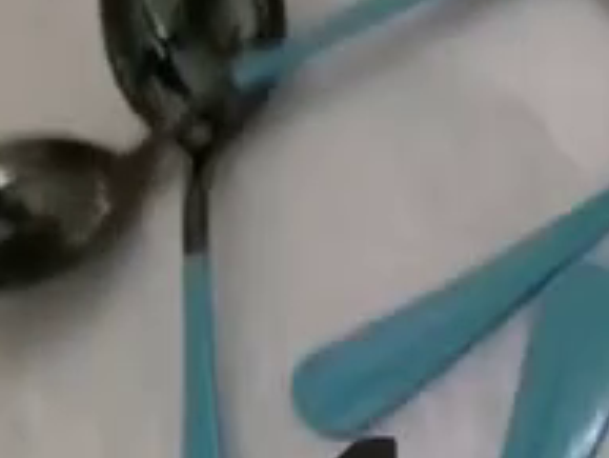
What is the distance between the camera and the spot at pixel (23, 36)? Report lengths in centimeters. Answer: about 26.8 centimeters
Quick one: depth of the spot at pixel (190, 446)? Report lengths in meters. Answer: about 0.199 meters
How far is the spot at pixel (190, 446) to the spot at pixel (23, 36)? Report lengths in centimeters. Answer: about 12.2 centimeters
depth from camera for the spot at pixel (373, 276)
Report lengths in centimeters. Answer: about 20.3 centimeters
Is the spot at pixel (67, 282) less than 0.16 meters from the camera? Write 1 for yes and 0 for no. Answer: 0
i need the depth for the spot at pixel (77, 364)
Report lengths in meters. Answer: about 0.219 meters
